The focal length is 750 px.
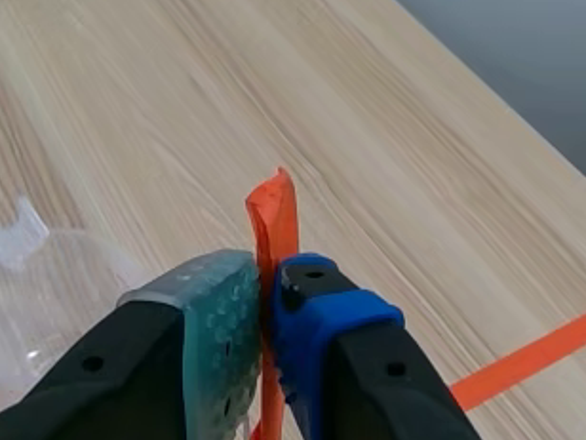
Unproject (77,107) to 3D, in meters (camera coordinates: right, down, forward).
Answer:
(-0.167, -0.087, 0.596)

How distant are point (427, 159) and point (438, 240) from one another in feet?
0.29

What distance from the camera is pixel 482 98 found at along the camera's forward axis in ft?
2.24

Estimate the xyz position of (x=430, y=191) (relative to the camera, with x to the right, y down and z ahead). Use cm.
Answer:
(11.0, -2.2, 58.9)

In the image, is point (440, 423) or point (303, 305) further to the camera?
point (303, 305)

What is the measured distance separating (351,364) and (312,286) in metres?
0.02

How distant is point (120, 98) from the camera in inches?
24.11

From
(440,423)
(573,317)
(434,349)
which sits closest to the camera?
(440,423)

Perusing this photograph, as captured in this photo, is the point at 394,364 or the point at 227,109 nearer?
the point at 394,364

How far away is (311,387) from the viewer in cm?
10.4

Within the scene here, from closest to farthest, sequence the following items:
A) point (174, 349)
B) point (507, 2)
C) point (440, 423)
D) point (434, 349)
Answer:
point (440, 423)
point (174, 349)
point (434, 349)
point (507, 2)

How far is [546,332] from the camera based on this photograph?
508 millimetres

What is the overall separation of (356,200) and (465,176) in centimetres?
10.2

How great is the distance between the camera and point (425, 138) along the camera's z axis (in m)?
0.63

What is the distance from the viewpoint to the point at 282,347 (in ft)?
0.38

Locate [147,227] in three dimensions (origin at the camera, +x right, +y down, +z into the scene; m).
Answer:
(-0.100, 0.006, 0.524)

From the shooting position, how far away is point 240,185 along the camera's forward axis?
563 mm

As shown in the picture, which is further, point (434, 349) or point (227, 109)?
point (227, 109)

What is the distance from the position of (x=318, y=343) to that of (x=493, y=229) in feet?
1.62

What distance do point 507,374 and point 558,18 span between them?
0.60 m

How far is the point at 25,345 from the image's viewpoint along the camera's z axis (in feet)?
1.43

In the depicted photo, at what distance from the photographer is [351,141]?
61.5 centimetres

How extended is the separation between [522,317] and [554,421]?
0.08 metres
